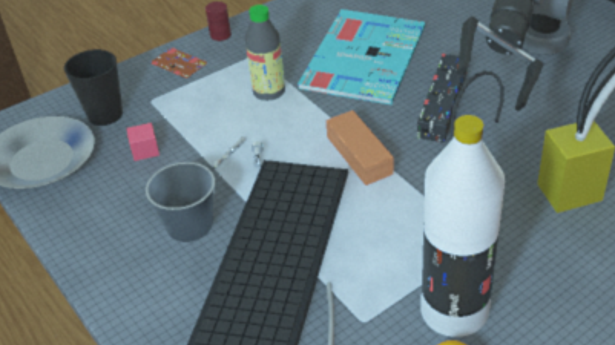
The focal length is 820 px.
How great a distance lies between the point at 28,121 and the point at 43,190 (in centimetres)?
14.3

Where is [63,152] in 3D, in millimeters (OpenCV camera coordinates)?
(-367, -32, 1323)

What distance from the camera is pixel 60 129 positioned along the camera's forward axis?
1351mm

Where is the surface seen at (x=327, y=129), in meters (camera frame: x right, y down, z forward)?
(0.032, -0.067, 1.292)

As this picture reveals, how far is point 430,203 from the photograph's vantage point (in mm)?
896

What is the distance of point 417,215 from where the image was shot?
117.5cm

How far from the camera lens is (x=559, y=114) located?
4.306 feet

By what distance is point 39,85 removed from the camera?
254.4 centimetres

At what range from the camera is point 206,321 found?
1055 millimetres

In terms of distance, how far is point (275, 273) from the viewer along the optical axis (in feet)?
3.606

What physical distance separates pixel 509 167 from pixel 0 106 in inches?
66.43

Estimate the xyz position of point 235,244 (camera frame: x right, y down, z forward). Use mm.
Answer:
(-94, 96, 1141)

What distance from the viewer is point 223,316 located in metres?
1.057

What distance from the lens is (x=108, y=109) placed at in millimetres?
1347
